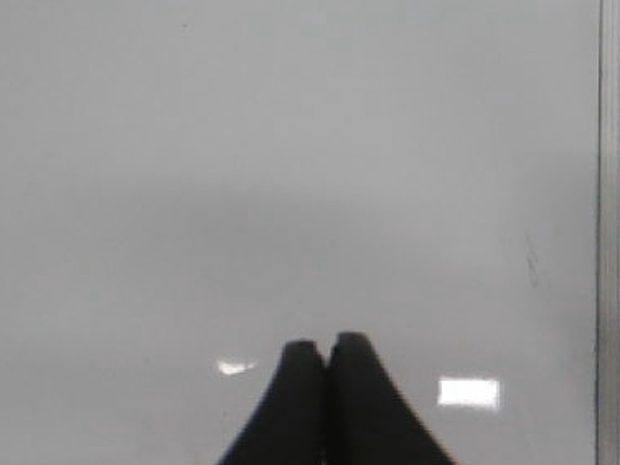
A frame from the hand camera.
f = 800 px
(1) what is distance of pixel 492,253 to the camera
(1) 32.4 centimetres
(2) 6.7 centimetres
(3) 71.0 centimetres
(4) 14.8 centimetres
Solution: 1
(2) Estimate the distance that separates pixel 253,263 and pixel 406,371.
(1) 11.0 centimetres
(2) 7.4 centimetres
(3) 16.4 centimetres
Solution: 2
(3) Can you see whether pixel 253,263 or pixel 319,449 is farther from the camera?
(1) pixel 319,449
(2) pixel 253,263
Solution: 2
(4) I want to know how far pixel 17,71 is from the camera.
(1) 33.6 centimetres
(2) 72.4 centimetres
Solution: 1
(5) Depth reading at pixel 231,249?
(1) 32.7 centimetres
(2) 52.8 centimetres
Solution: 1
